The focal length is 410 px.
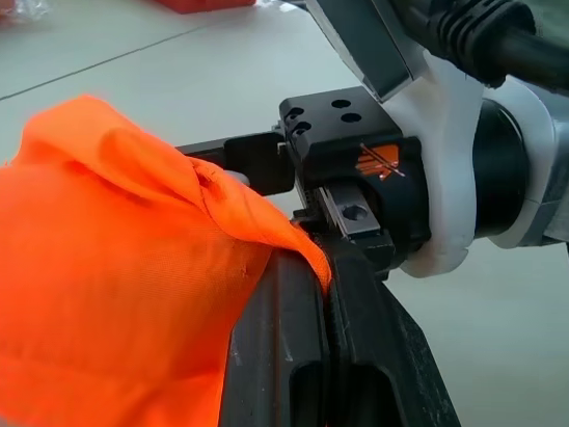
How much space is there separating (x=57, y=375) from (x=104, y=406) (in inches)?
0.58

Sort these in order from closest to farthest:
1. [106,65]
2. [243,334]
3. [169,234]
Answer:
[243,334] < [169,234] < [106,65]

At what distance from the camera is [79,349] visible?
102 mm

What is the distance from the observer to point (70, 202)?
107mm

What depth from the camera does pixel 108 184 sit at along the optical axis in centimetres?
10.6

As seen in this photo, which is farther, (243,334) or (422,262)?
(422,262)

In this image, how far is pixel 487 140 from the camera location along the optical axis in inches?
4.88

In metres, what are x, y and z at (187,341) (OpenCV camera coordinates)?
(-0.024, 0.031, 0.098)

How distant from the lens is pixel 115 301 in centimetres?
9.9

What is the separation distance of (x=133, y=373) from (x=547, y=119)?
13.3cm

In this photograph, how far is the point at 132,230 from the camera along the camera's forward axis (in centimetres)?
10.0

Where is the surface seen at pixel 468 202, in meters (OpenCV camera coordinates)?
(0.054, -0.003, 0.120)

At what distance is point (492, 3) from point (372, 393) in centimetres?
7.1

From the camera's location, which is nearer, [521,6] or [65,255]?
[521,6]

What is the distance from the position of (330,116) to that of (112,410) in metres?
0.106

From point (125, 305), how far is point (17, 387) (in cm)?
4.0

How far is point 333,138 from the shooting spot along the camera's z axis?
12.1cm

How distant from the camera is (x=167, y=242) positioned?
0.322ft

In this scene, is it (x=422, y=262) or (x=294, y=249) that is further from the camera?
(x=422, y=262)

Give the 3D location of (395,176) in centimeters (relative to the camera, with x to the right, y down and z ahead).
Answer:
(3.2, -1.1, 12.1)

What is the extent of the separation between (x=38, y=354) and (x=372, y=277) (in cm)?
8.8

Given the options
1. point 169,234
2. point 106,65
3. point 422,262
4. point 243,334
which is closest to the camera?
point 243,334

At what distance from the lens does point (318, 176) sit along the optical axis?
123mm
